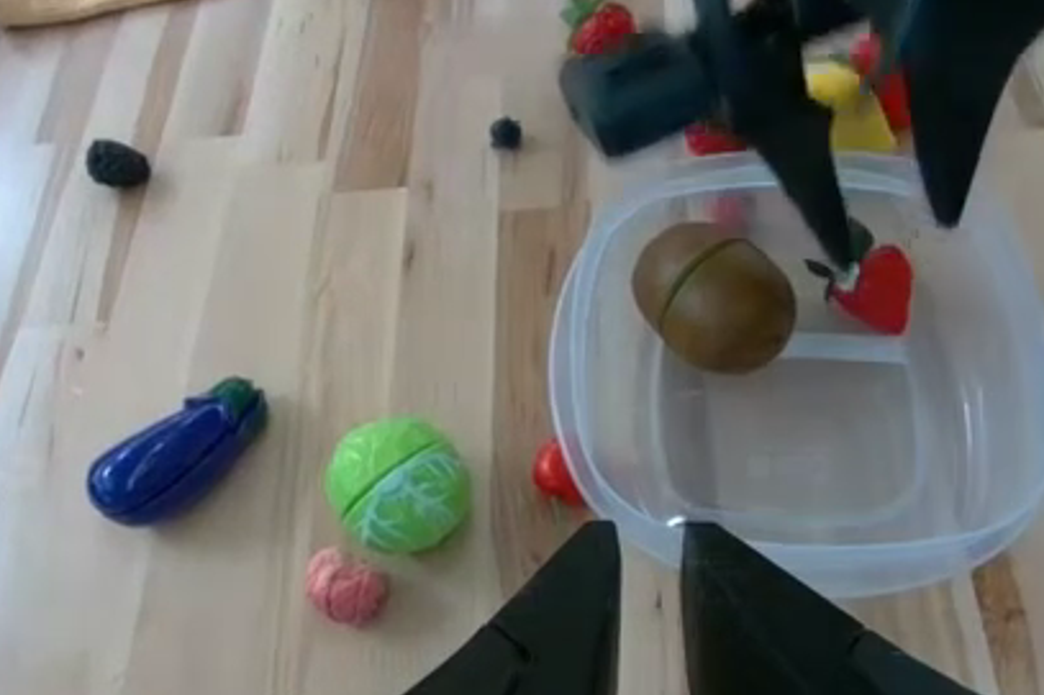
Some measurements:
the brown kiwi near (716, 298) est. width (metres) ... 0.07
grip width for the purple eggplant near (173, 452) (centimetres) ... 3
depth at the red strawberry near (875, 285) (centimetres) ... 33
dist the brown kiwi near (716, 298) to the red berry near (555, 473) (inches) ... 4
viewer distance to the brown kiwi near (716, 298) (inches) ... 12
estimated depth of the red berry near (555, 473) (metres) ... 0.31
